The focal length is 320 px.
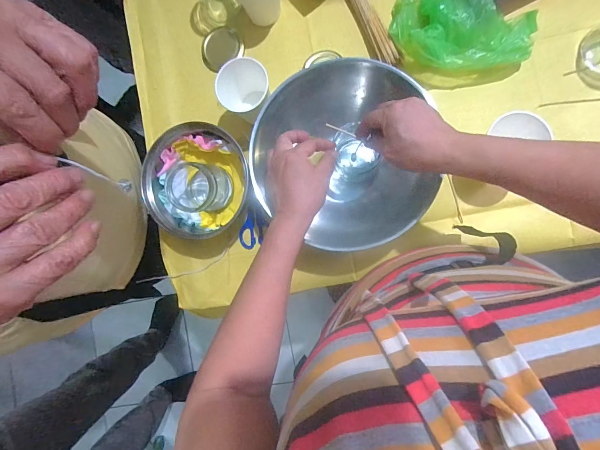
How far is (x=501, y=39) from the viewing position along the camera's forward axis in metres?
0.449

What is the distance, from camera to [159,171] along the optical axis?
0.479 m

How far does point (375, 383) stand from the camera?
177mm

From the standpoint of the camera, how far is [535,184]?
0.839ft

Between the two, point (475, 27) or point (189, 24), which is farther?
point (189, 24)

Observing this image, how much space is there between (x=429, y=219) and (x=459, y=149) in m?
0.200

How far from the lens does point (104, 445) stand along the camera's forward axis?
847 millimetres

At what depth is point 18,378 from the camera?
4.276ft

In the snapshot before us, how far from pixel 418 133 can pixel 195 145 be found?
32.2 centimetres

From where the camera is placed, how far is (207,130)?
468 millimetres

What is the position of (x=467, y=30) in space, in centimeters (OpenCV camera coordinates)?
(23.2, -26.9, 44.1)

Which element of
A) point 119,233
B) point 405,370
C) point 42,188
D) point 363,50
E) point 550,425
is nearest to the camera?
point 550,425

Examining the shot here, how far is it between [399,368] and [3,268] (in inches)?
9.21

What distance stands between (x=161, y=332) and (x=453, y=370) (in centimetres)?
122.3

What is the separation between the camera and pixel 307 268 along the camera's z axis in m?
0.491

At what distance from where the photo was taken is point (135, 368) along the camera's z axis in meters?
1.052

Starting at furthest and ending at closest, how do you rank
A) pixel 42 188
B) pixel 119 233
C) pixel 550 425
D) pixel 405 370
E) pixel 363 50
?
pixel 363 50 > pixel 119 233 > pixel 42 188 > pixel 405 370 > pixel 550 425

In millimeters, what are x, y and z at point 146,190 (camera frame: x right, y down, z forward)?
(-223, -51, 465)

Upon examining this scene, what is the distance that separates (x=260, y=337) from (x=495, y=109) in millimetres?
461

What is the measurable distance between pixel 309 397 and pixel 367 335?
0.052 metres

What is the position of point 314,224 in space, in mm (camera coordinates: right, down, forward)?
(21, 0, 452)

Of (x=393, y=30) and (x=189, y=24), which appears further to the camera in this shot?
(x=189, y=24)
